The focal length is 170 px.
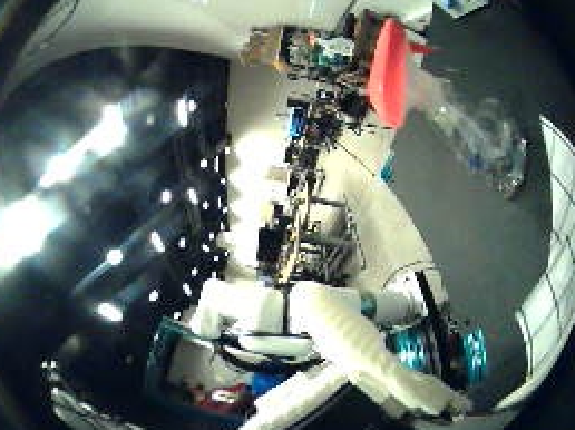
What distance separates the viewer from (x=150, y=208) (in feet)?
10.449

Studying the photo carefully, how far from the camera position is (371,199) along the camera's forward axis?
6.302 feet

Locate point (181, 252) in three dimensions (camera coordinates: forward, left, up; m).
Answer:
(4.643, 3.248, -1.199)

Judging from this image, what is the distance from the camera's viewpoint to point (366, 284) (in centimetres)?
166.8

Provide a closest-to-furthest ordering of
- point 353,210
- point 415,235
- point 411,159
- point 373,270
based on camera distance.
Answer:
point 411,159
point 415,235
point 373,270
point 353,210

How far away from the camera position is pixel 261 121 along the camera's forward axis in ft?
15.287

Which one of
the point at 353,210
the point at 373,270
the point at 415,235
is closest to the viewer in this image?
the point at 415,235

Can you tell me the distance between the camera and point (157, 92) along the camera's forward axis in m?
2.325

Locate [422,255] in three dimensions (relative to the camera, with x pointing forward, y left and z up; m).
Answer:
(1.021, -0.988, -0.308)

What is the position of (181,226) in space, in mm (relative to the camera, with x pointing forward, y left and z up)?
(4446, 3081, -355)

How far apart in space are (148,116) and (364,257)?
14.522ft

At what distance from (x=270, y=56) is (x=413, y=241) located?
2324mm

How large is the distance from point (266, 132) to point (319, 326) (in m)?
5.398

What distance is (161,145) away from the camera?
3066 millimetres

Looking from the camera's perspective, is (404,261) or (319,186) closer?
(404,261)

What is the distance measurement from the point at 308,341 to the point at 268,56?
2320 millimetres

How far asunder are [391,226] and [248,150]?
5121 mm

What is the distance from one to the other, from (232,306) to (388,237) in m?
1.559

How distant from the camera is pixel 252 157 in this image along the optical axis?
5.514m

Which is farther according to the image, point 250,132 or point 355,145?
point 250,132

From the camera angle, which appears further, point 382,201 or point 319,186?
point 319,186

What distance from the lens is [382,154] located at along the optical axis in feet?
5.862

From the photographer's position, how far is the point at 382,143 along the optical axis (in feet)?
5.901
